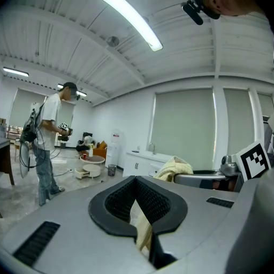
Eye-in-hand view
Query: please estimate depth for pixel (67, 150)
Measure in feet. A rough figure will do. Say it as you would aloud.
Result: ten feet
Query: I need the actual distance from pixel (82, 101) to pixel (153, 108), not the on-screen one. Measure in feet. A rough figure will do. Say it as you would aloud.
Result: thirteen feet
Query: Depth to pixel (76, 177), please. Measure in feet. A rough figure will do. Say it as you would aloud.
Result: five feet
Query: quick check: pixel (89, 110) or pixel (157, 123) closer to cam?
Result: pixel (157, 123)
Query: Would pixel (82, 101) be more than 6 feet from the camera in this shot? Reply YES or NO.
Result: YES
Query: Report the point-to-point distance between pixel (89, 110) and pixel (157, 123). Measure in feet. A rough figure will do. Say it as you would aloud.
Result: thirteen feet
